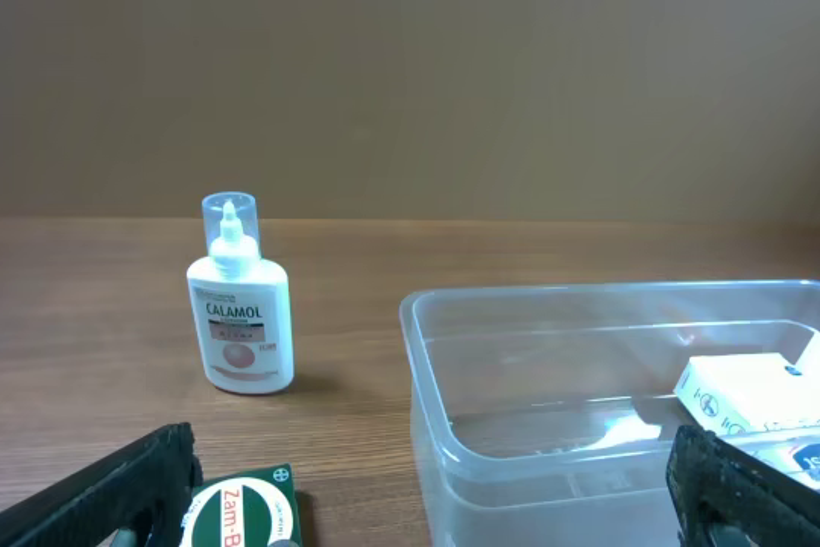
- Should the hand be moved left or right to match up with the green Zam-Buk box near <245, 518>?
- left
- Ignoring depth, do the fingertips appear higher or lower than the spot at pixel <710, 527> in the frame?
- higher
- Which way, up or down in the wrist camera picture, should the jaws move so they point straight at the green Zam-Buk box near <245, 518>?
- down
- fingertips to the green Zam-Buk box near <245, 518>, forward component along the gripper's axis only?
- 3.5 inches
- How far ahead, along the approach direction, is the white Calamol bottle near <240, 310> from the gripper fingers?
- 7.6 inches
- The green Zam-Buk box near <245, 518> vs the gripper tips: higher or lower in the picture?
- lower
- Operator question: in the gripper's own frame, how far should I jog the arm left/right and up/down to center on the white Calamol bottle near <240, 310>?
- 4.7 inches left; 3.2 inches down
